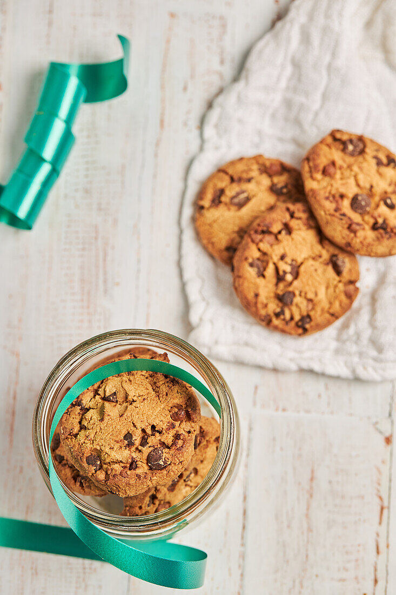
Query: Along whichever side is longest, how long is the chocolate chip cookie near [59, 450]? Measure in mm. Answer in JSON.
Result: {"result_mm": 73}
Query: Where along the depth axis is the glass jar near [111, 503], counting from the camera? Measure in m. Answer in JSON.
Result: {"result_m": 0.374}
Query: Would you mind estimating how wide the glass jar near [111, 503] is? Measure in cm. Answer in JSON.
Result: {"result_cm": 9.8}
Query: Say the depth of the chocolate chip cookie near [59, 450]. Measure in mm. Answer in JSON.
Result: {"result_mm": 363}
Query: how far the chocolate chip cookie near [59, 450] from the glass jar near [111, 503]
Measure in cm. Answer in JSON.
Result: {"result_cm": 3.9}
